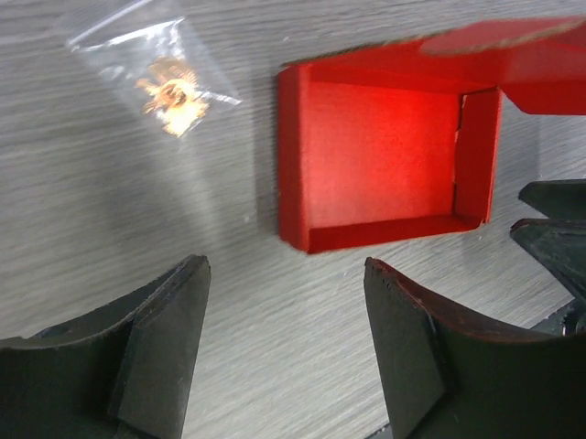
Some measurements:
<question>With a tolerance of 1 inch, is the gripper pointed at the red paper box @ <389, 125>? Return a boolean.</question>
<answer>False</answer>
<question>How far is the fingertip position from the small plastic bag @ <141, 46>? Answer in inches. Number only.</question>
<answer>4.1</answer>
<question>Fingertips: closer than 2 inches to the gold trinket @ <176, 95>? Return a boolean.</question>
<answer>False</answer>
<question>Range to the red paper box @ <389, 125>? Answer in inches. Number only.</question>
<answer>7.9</answer>
